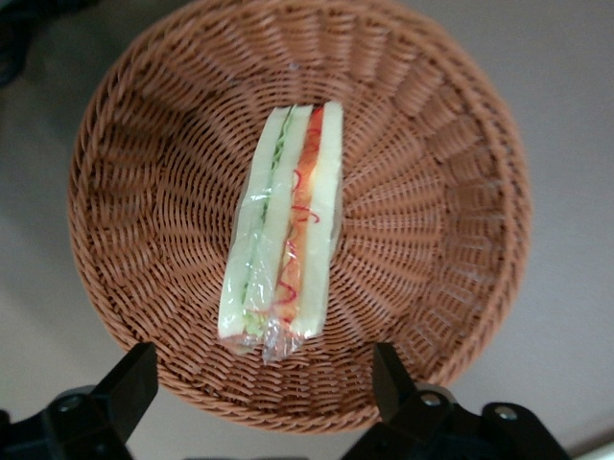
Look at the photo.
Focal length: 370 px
Measured from the camera, the basket @ <451, 241> is 26.4 cm away.
The camera depth at the point at <106, 157> is 24.2 cm.
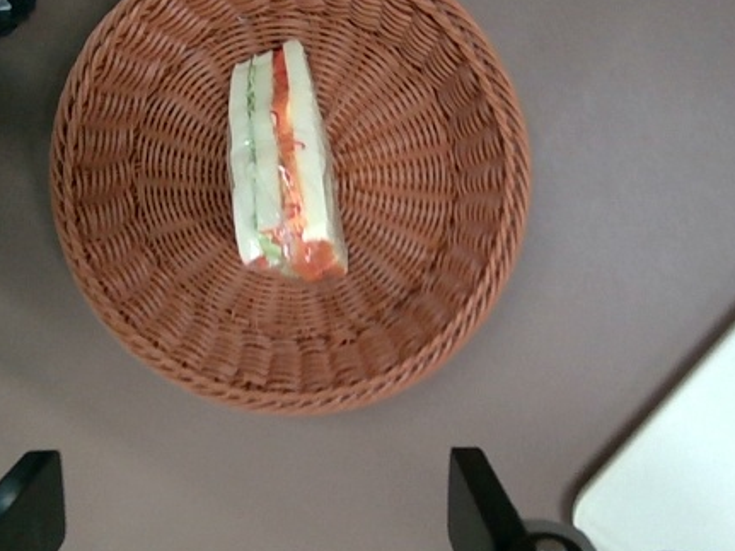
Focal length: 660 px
Measured from the camera, the sandwich @ <283, 166> is 34.9 cm away.
The camera depth at the point at <585, 133> is 44.9 cm.
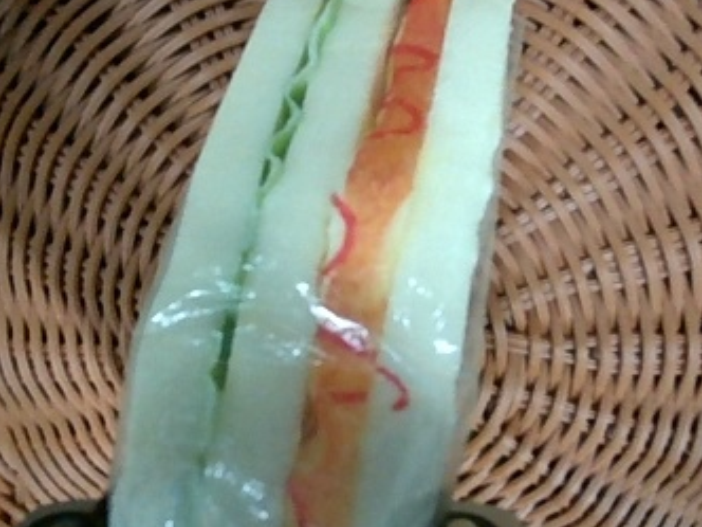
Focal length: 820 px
Measured from the camera, the point at <250, 293> is 11.9 cm away.
The camera depth at the sandwich @ <311, 377> is 11.5 cm.
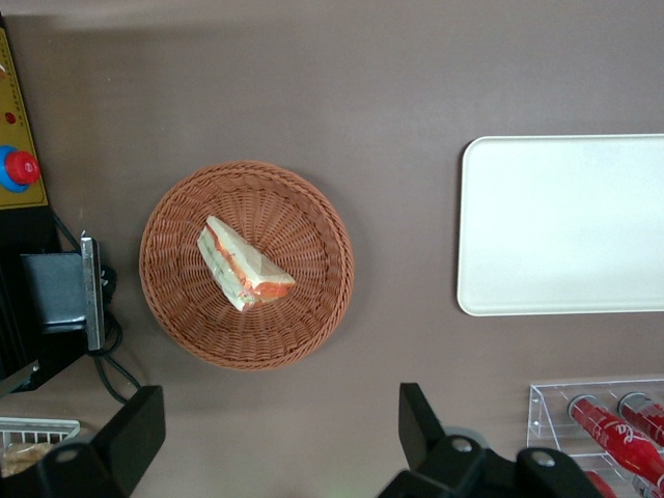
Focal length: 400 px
Measured from the camera, the point at <409, 131> is 57.2 cm away.
The camera depth at the point at <90, 54> is 54.8 cm.
